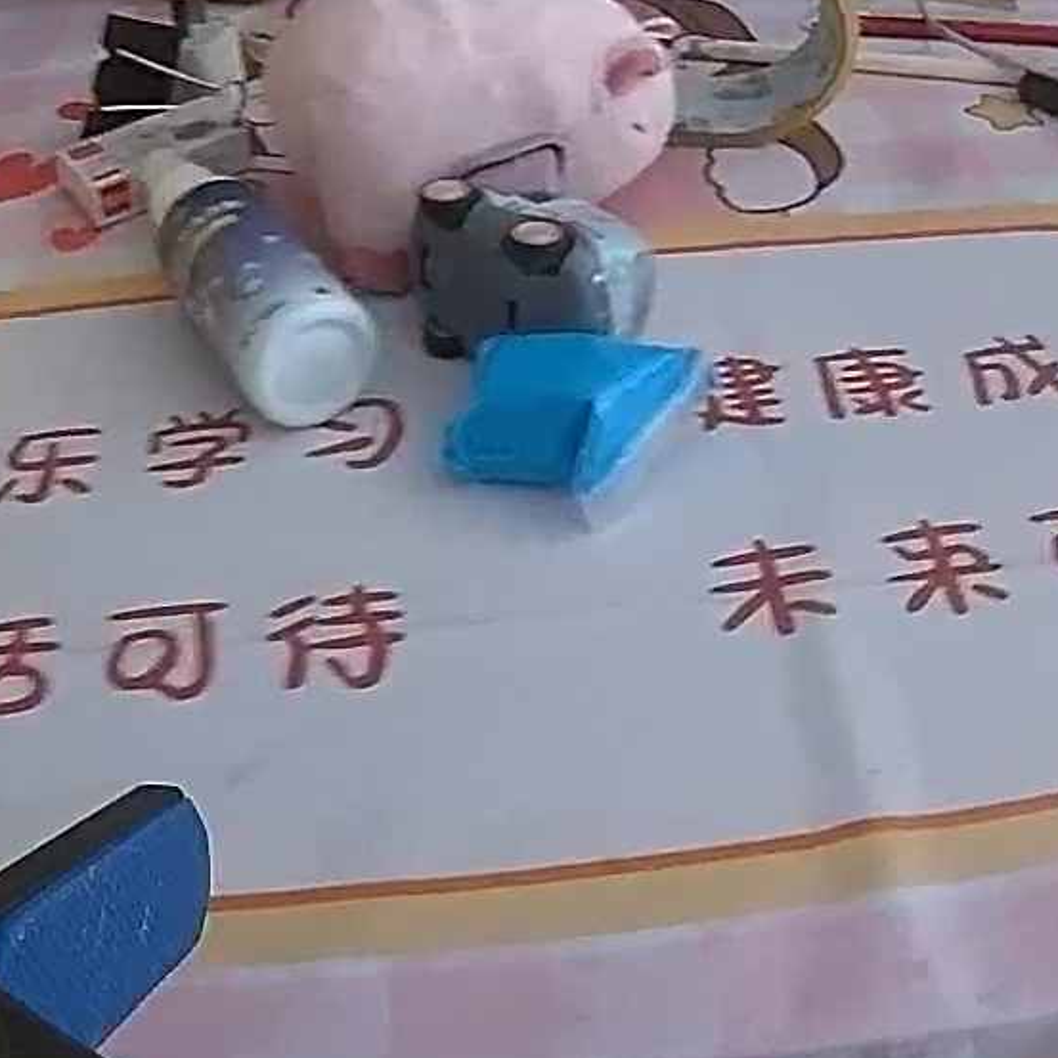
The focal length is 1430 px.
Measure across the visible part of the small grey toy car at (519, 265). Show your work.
True size ~ 5.8 cm
Edge pixels: (416, 269), (651, 261)
Size in pixels = sqrt((651 - 416)**2 + (269 - 261)**2) = 235 px
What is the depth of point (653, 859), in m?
0.245
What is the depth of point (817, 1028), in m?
0.219
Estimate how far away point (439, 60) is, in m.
0.347
